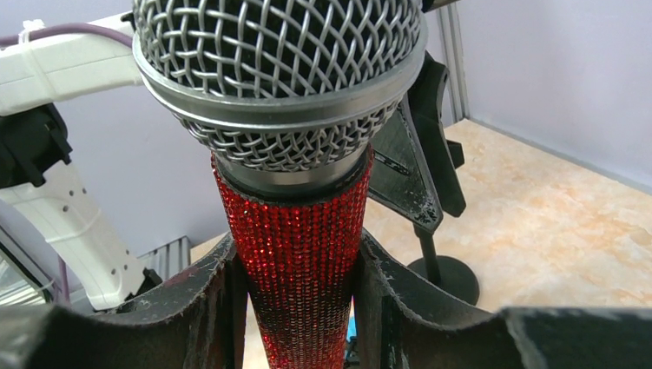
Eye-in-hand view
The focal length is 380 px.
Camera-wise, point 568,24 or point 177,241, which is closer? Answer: point 568,24
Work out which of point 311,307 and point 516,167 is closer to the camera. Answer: point 311,307
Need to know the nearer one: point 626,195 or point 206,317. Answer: point 206,317
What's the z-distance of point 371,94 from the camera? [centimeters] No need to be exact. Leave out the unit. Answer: 6
